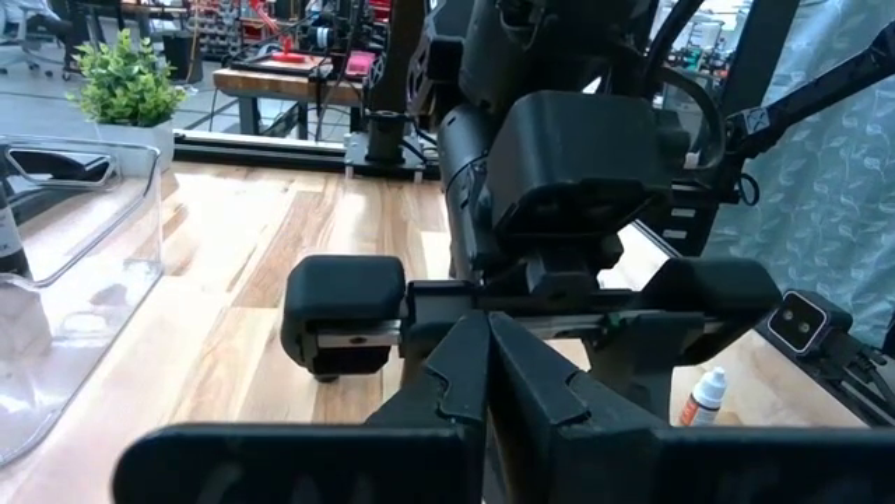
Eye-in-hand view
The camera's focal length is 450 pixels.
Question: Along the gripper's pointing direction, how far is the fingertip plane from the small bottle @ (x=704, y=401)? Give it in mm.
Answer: 152

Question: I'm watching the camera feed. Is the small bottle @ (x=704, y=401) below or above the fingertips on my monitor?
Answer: below

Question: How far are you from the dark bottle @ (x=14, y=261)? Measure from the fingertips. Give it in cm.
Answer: 44.2

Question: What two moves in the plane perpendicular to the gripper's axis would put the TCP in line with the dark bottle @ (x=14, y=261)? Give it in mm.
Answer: left 364 and down 71

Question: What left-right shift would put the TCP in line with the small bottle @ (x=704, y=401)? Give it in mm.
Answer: right 158

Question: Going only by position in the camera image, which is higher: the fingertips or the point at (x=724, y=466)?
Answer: the fingertips

